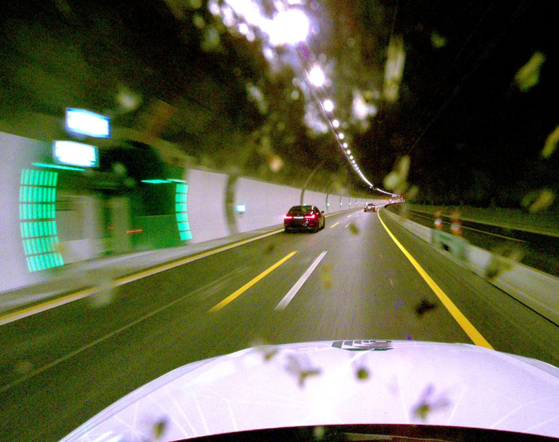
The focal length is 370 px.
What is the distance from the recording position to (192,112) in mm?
13200

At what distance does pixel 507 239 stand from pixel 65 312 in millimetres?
13911

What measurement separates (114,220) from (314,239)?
7.16 meters

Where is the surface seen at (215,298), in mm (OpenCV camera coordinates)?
(-985, 1256, 6566)

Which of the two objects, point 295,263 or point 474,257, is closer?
point 474,257

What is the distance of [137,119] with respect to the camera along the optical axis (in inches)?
438

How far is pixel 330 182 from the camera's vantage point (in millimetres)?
53801

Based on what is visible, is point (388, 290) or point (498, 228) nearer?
point (388, 290)

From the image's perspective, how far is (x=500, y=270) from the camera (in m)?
5.76

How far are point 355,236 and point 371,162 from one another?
146 feet

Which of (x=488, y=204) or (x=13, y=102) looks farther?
(x=488, y=204)

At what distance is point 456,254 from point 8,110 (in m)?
9.91

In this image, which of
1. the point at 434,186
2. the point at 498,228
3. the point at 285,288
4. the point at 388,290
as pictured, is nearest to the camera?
the point at 388,290

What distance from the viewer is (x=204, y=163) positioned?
16363 mm

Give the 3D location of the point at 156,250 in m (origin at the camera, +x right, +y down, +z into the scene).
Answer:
(-4.01, 0.96, 13.89)

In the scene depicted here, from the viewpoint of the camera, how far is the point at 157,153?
42.3 feet

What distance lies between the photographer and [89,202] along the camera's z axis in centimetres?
1238

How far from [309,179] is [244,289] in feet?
107

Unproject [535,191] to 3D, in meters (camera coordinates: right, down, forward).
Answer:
(14.65, -1.60, 18.52)

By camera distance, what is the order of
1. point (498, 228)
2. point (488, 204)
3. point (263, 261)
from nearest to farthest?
point (263, 261) → point (498, 228) → point (488, 204)

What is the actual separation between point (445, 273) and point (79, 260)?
10.1 metres

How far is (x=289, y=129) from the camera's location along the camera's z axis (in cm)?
2208

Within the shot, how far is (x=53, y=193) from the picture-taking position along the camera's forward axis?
375 inches
